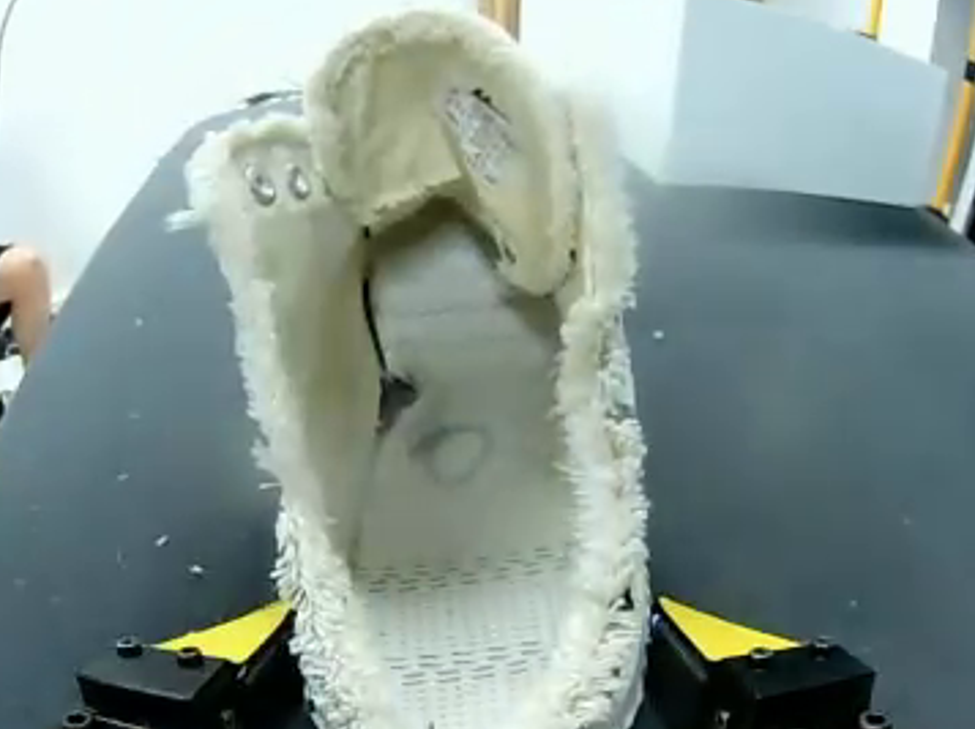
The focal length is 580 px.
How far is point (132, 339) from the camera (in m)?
0.224
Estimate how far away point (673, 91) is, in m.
0.316
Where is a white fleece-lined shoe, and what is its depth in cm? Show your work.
Location: (492, 675)
Edges: (261, 456), (628, 373)
Span in pixels = sqrt((628 - 261)^2 + (456 - 373)^2) = 376 px
True span: about 7.2 cm
Depth = focal length * true span / span in pixels = 580 * 7.2 / 376 = 11.1 cm
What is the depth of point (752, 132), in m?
0.340
